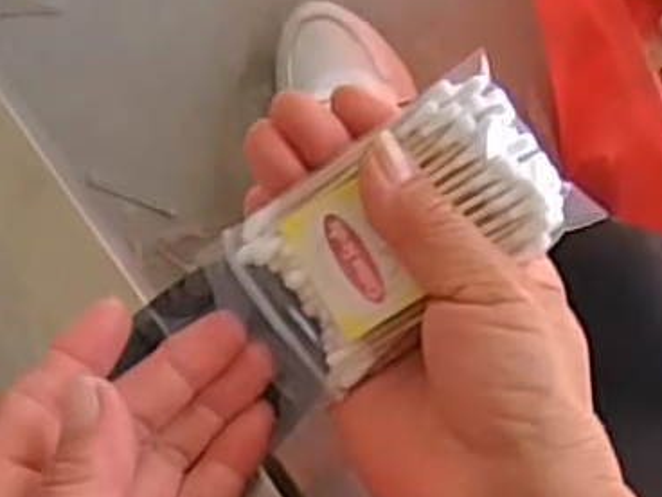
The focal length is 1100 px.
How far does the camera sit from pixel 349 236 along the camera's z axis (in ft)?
1.043

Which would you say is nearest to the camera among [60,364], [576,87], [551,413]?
[551,413]

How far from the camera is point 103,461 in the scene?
0.269 meters

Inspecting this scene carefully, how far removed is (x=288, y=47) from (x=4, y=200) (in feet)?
1.493

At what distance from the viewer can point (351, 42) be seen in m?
0.791

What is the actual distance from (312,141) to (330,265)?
3.9 cm

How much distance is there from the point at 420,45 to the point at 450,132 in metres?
0.530

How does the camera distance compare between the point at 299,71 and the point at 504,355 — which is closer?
the point at 504,355

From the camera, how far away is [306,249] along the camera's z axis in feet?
1.042

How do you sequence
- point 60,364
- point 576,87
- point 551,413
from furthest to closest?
point 576,87 > point 60,364 > point 551,413

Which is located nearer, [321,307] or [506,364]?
[506,364]

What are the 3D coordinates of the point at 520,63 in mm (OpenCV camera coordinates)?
(141, -137, 810)

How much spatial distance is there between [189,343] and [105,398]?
0.153 ft

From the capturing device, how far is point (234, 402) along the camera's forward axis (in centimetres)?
32.6

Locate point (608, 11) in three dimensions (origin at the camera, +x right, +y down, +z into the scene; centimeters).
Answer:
(17.2, -14.7, 67.5)

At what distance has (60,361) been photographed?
1.014 feet

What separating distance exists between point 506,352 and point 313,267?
6.5 centimetres

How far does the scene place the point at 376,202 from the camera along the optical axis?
0.994 feet

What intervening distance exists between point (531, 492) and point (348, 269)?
0.272ft

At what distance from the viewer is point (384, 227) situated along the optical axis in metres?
0.305

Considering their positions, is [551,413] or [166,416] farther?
[166,416]

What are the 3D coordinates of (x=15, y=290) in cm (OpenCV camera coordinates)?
(-10.1, 1.3, 36.0)

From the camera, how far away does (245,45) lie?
0.855 m
